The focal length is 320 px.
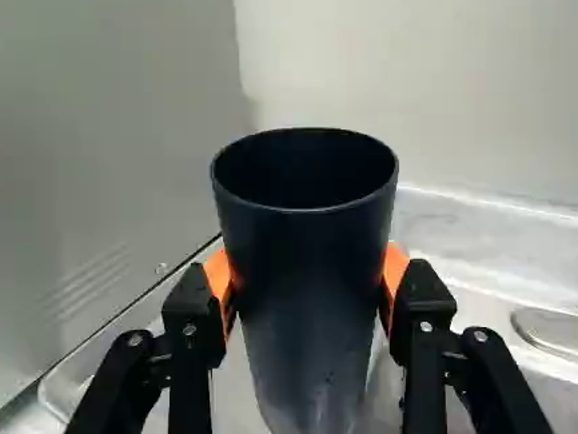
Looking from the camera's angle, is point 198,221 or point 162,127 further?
point 198,221

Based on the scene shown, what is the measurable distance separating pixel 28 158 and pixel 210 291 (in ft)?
0.62

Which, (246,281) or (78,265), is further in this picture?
(78,265)

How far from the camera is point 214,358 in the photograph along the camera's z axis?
139 mm

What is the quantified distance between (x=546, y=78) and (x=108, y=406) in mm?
425

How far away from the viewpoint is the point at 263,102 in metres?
0.47

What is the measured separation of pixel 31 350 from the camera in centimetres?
26.1

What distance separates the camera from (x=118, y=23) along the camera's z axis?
0.25 metres

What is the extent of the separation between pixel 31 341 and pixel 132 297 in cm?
8.8

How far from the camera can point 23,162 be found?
22.2cm

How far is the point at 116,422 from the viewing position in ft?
0.35

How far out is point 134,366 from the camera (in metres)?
0.12

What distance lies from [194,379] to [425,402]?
0.241 ft

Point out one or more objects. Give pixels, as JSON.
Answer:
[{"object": "clear-looking metal tray", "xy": [84, 371]}, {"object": "dark cup", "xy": [311, 298]}]

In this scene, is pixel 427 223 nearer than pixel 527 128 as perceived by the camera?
No

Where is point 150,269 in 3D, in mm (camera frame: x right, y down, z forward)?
(-144, 53, 347)

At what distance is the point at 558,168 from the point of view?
1.094ft

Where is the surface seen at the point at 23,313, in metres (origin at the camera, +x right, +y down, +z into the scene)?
(-0.195, 0.070, 0.249)
